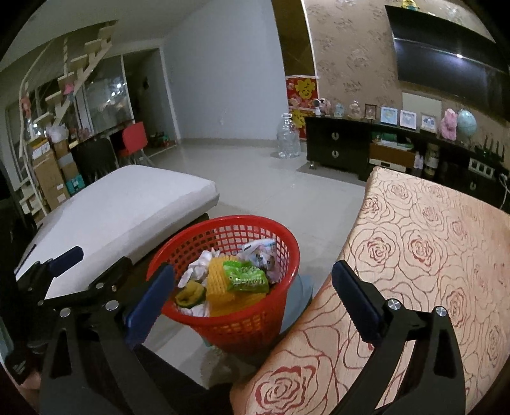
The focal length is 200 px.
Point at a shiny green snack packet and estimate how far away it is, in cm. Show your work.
Location: (244, 277)
Opposite edges: (225, 275), (267, 278)
Apparent size = √((267 − 225)² + (278 − 275)²) = 42 px
True size ≈ 6.0 cm
Distance = focal length × true size / apparent size = 200 × 6.0 / 42 = 28.6 cm
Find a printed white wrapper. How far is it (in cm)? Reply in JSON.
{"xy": [261, 252], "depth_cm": 29.4}
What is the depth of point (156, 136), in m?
3.67
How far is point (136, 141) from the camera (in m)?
1.95
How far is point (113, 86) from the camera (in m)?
2.19
